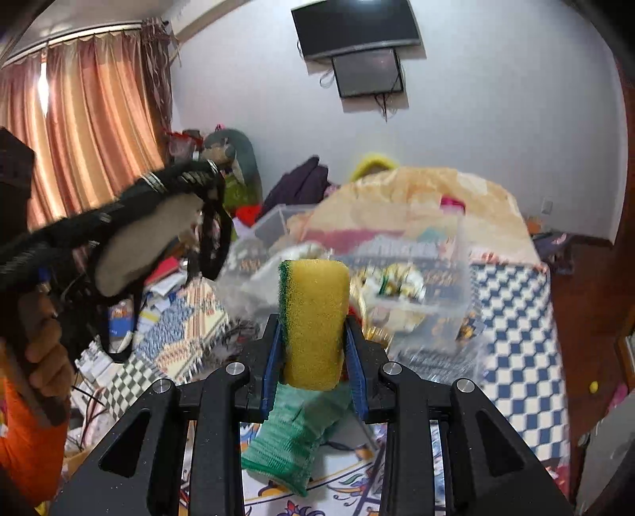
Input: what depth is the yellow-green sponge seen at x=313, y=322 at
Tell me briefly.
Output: It's roughly 4.0 in from the lens.
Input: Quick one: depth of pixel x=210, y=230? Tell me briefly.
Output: Roughly 7.0 in.
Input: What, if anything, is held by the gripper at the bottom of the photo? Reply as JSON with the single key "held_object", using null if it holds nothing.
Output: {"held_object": "yellow and green sponge"}
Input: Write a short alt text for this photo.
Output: Gripper holding a sponge over a cluttered table
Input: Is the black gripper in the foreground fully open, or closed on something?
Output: Closed on an object
